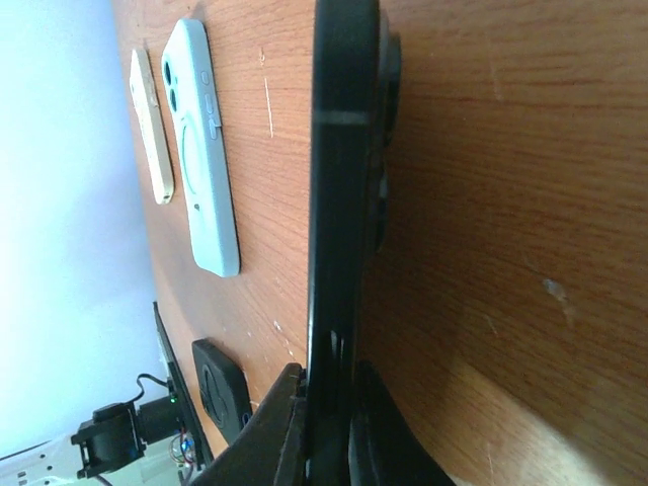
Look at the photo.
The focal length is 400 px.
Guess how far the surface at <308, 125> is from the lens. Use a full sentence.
Relative to the camera, the surface at <308, 125> sits at a depth of 5.5 in.

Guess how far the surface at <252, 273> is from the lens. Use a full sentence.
Relative to the camera, the surface at <252, 273> sits at a depth of 8.8 in.

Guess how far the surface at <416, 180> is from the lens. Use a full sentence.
Relative to the camera, the surface at <416, 180> sits at a depth of 3.8 in.

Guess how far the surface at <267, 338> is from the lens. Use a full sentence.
Relative to the camera, the surface at <267, 338> sits at a depth of 8.7 in.

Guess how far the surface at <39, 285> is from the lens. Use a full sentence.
Relative to the camera, the surface at <39, 285> sits at a depth of 29.8 in.

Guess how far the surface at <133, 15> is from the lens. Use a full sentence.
Relative to the camera, the surface at <133, 15> sits at a depth of 17.3 in.

